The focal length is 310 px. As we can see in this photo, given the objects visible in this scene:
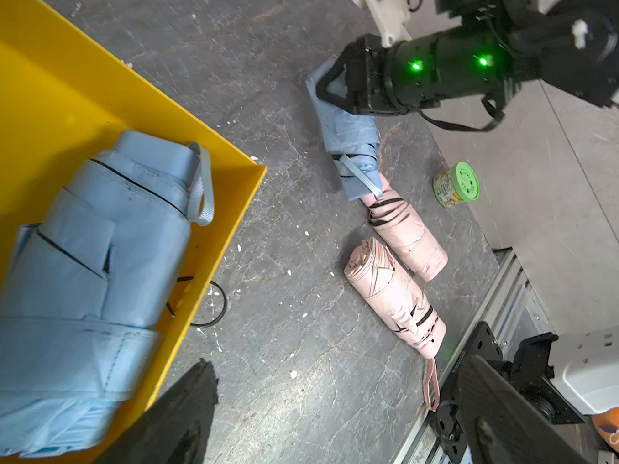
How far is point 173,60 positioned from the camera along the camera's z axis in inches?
13.49

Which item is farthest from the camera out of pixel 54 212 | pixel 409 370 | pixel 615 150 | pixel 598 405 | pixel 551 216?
pixel 551 216

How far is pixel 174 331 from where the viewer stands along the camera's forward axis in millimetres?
180

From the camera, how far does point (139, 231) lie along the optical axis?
184mm

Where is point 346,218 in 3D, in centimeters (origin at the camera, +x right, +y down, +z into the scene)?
(5.3, -1.9, 42.0)

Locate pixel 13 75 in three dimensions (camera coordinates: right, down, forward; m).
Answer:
(-0.183, -0.092, 0.203)

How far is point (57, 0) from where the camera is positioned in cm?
29.8

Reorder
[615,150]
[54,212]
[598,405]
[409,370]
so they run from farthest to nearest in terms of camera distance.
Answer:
1. [615,150]
2. [409,370]
3. [598,405]
4. [54,212]

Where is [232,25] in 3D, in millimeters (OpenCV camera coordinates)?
(-99, -254, 395)

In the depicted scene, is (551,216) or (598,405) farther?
(551,216)

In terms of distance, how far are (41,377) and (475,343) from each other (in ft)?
1.72

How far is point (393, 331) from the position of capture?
15.86 inches

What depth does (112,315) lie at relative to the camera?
0.552 feet

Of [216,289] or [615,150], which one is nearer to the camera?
[216,289]

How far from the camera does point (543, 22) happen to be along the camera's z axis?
6.96 inches

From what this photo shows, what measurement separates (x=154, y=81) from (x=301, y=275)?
250mm

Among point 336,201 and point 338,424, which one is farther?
point 336,201

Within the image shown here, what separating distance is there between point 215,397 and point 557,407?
0.40 metres

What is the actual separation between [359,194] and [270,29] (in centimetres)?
25.9

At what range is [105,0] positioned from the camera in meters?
0.32

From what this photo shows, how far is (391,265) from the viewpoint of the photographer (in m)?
0.38

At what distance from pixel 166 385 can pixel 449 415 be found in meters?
0.36

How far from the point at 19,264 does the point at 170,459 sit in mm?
138
